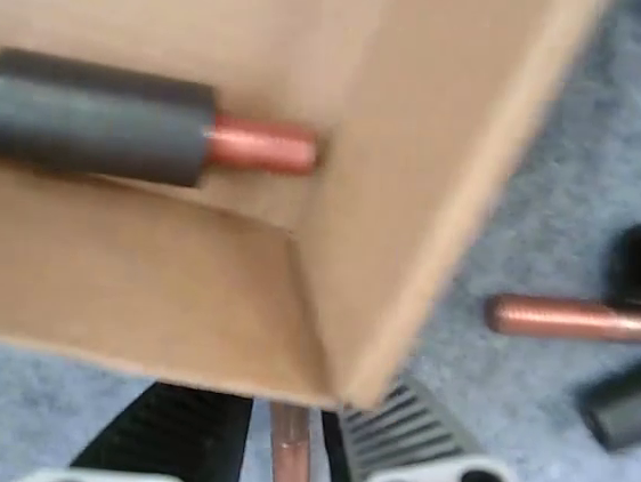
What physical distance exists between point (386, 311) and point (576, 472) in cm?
13.7

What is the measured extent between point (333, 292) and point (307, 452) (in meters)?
0.074

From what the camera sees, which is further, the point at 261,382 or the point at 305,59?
the point at 305,59

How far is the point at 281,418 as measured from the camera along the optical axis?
12.9 centimetres

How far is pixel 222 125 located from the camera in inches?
3.55

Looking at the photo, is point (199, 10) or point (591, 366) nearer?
point (199, 10)

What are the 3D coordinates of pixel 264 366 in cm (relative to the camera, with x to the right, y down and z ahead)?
(-0.8, 1.7, 6.9)

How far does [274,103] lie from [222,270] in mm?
35

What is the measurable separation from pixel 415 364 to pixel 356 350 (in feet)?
0.242

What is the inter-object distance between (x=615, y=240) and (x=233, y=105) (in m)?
0.095

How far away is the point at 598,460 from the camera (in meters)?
0.160

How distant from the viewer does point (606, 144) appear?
11.5 centimetres

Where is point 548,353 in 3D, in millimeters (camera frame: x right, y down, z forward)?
(60, 30, 139)

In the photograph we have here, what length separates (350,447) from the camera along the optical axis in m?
0.083

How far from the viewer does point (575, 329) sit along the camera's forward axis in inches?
4.99

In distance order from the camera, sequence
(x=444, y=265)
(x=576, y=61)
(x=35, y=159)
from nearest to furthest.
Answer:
1. (x=444, y=265)
2. (x=35, y=159)
3. (x=576, y=61)

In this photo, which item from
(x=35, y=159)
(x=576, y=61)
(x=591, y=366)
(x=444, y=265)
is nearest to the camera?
(x=444, y=265)

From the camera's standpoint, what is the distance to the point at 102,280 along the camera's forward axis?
7.3cm

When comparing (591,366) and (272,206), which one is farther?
(591,366)

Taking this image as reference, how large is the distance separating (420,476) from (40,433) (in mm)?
103

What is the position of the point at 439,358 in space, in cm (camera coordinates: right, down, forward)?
(3.1, 3.0, 13.4)

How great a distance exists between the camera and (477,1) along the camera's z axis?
0.062 metres

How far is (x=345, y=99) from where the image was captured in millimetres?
100
